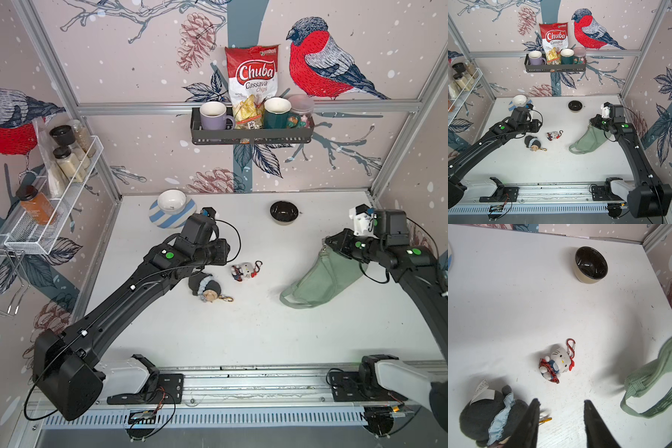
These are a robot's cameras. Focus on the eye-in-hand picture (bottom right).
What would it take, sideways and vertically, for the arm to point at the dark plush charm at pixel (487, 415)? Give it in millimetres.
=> Left 119 mm, down 109 mm
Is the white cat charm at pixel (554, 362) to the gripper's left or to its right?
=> Left
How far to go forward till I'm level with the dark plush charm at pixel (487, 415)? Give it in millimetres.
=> 60 mm
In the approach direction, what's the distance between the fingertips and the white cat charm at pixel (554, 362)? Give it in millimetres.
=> 166 mm
